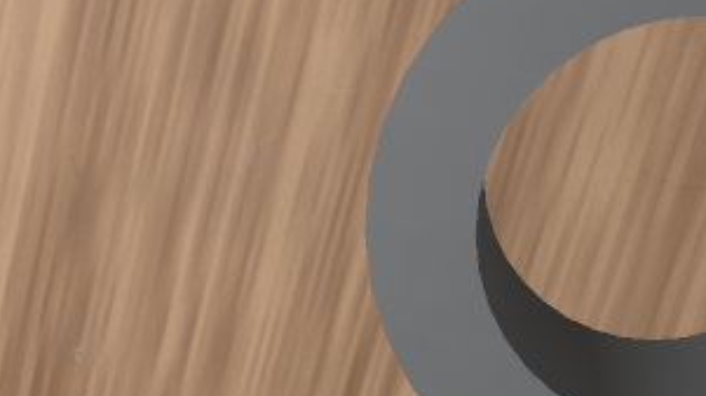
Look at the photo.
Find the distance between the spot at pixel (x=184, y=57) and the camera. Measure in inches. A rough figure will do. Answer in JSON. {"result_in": 9}
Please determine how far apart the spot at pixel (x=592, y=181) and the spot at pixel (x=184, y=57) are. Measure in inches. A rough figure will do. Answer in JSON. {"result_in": 4}
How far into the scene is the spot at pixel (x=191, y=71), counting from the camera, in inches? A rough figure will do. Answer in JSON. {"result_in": 9}
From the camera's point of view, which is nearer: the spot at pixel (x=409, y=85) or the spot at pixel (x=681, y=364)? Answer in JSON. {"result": "spot at pixel (x=409, y=85)"}
